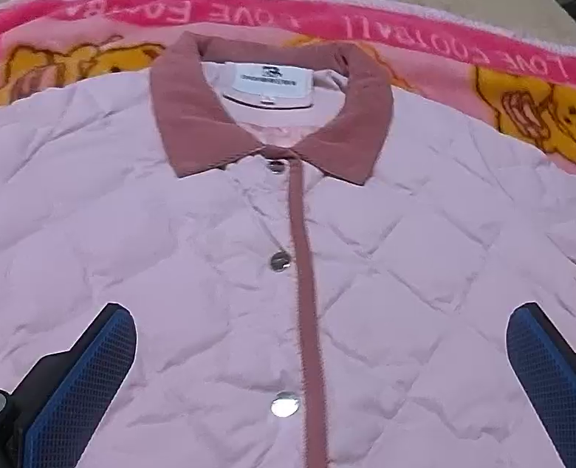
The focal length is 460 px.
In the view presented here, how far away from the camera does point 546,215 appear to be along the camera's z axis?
346 millimetres

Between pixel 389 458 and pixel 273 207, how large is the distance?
0.193 meters

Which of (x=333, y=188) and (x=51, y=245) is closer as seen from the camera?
(x=51, y=245)

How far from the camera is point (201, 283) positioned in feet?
0.940

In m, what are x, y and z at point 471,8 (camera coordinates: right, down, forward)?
(0.342, -0.417, 0.720)

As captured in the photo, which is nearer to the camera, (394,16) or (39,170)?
(39,170)

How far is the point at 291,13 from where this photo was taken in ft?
1.873

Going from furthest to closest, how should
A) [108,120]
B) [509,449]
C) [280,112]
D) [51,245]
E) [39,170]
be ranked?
1. [280,112]
2. [108,120]
3. [39,170]
4. [51,245]
5. [509,449]

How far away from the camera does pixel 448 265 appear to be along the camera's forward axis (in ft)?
1.036

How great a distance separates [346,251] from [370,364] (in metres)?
0.087

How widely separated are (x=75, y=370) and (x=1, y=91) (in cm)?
45.4

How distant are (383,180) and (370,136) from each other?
46mm

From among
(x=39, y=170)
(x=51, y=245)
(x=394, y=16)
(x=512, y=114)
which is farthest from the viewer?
(x=394, y=16)

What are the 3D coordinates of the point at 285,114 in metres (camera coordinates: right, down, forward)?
(-0.003, -0.110, 0.406)

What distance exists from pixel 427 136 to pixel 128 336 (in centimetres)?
35.5

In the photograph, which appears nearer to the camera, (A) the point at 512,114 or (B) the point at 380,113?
(B) the point at 380,113

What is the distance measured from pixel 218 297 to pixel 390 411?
0.125 m

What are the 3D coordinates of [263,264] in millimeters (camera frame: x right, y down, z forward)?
(-17, 20, 302)

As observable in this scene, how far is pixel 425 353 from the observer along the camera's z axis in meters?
0.270

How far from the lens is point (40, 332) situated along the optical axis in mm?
243

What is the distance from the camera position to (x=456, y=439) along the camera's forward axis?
9.14 inches

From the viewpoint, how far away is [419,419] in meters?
0.241

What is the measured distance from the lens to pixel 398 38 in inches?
21.87
